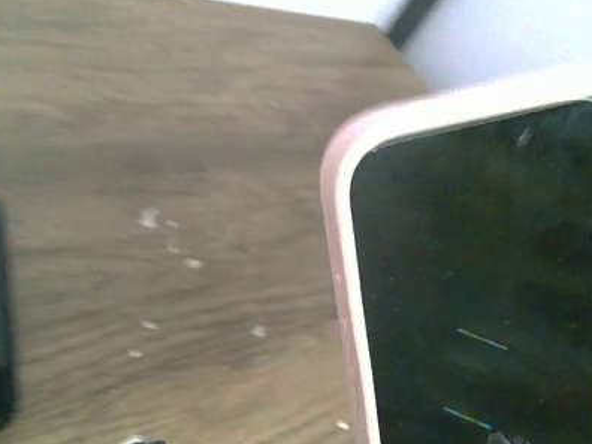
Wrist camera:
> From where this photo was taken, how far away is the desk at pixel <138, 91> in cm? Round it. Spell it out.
Fifty-one centimetres
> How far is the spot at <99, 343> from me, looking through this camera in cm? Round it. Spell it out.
Thirty-four centimetres
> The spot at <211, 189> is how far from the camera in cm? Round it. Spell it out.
Forty-eight centimetres
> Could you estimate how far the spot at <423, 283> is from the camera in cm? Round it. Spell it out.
Thirteen centimetres
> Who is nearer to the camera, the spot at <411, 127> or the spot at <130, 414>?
The spot at <411, 127>
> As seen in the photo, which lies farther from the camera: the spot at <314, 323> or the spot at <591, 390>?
The spot at <314, 323>
